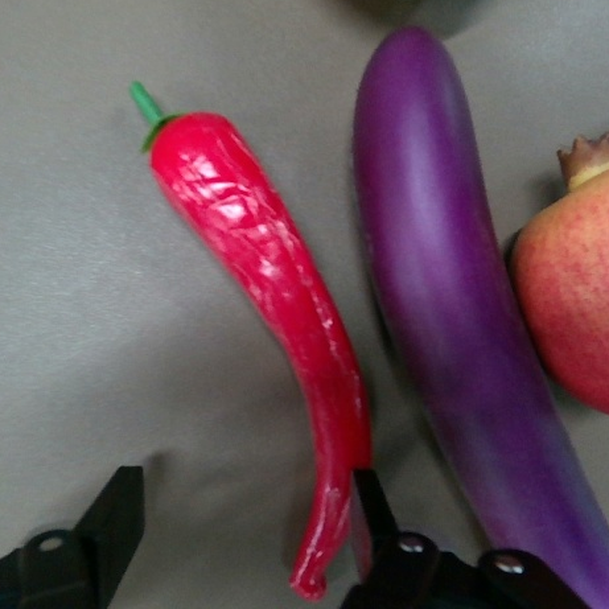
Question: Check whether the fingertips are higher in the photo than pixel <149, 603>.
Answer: Yes

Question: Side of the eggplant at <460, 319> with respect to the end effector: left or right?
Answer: Right

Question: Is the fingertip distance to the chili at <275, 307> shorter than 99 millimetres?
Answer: Yes

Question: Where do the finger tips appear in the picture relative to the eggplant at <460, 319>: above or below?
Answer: Below

